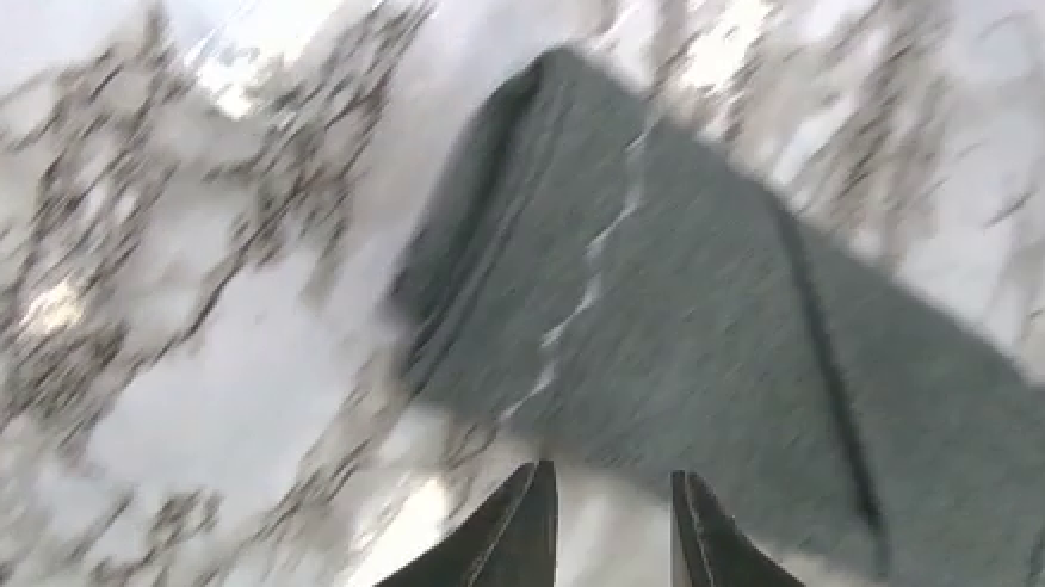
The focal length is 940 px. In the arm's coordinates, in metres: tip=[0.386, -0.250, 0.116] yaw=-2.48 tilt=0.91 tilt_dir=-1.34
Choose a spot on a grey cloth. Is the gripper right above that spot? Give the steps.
Grey cloth: pixel (609, 301)
Spot straight below the gripper: (441, 426)
Gap right in the picture ≈ 0.032 m
Gap up in the picture ≈ 0.031 m
Picture right, in the arm's axes = (cos(yaw), sin(yaw)) = (cos(-2.48), sin(-2.48)) = (-0.789, -0.614)
Picture up, in the arm's axes = (-sin(yaw), cos(yaw)) = (0.614, -0.789)
Move = gap right * picture right + gap up * picture up = 0.032 * (-0.789, -0.614) + 0.031 * (0.614, -0.789) = (-0.006, -0.044) m
New position = tip + move = (0.386, -0.250) + (-0.006, -0.044) = (0.380, -0.294) m
Length of the move = sqrt((-0.006)^2 + (-0.044)^2) = 0.044 m
Lined up (within 0.02 m)? 0.044 >= 0.02, so no
